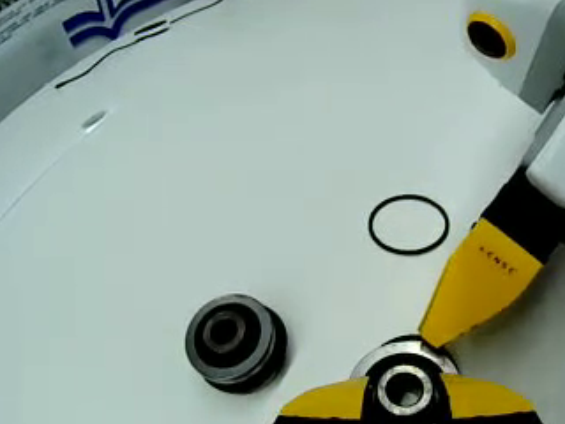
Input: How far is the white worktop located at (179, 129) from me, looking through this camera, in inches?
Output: approximately 13.7in
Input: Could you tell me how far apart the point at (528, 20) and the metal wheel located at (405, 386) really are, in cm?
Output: approximately 15.6cm
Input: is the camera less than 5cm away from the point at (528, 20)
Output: no
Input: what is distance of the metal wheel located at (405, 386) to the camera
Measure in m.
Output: approximately 0.124m
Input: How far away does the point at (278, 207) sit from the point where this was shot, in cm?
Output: approximately 23.0cm
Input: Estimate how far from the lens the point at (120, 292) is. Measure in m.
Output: approximately 0.215m
